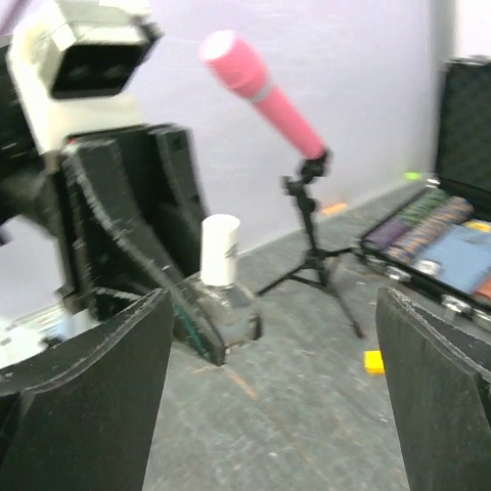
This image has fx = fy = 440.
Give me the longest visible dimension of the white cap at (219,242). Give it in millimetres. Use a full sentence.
The span of the white cap at (219,242) along its longest direction is 33 millimeters.

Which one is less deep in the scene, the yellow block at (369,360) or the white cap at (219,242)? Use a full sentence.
Measured from the camera, the closer of the yellow block at (369,360) and the white cap at (219,242) is the white cap.

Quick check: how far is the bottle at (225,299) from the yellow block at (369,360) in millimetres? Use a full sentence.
The segment joining the bottle at (225,299) and the yellow block at (369,360) has a length of 393 millimeters.

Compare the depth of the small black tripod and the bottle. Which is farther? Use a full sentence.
Comparing the bottle and the small black tripod, the more distant object is the small black tripod.

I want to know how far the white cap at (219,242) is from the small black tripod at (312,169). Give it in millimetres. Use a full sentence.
The segment joining the white cap at (219,242) and the small black tripod at (312,169) has a length of 390 millimeters.

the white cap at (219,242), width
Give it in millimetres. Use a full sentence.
For the white cap at (219,242), the width is 16 millimeters.

